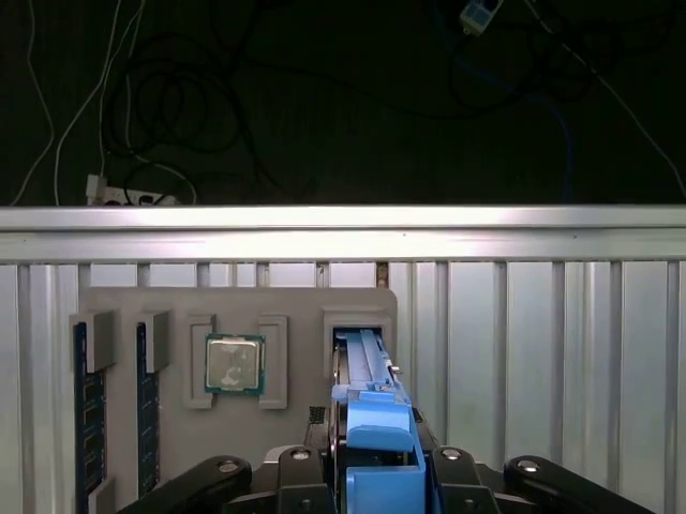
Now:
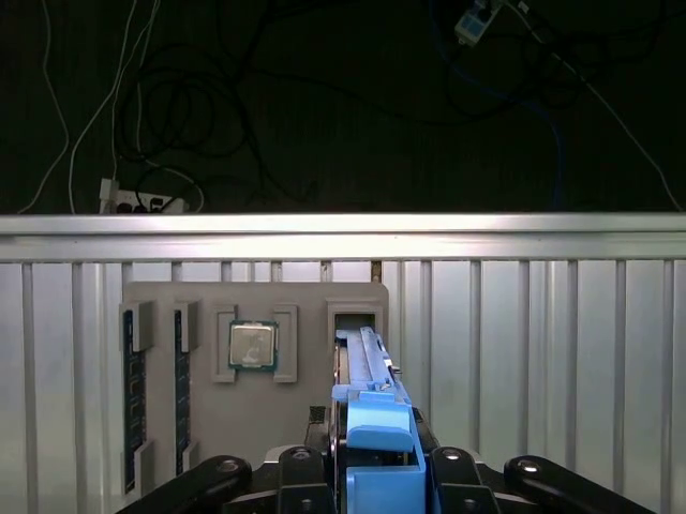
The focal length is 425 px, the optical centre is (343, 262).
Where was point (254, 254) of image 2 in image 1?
[237, 254]
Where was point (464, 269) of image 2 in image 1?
[487, 272]
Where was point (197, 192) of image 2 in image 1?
[189, 189]
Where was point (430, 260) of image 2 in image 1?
[446, 261]
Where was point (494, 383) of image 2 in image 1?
[522, 407]
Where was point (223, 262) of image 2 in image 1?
[199, 264]
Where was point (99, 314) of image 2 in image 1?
[51, 325]
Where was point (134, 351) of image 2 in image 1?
[88, 372]
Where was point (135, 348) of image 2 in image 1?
[90, 368]
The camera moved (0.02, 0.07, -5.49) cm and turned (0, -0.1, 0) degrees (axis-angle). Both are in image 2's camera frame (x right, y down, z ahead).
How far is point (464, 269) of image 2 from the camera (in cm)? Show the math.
In image 1: (487, 272)
Lens distortion: small
Without the rotation = (487, 272) rotated by (0, 0.1, 0) degrees = (488, 272)
Disparity in x = 488 - 464 = 24 px
Pixels from centre = 488 - 343 = 145 px
Depth = (focal length × move right - pixels from centre × move ahead) / disparity = (425 × 0.02 - 145 × (-5.49)) / 24 = (8.5 - (-796.05)) / 24 = 804.55 / 24 = 33.5 cm
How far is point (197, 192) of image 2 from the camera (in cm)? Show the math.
In image 1: (189, 189)
Lens distortion: small
Without the rotation = (189, 189) rotated by (0, 0.1, 0) degrees = (190, 189)
Disparity in x = 190 - 197 = -7 px, too small to triangulate
Depth by eye ≈ 115.9 cm
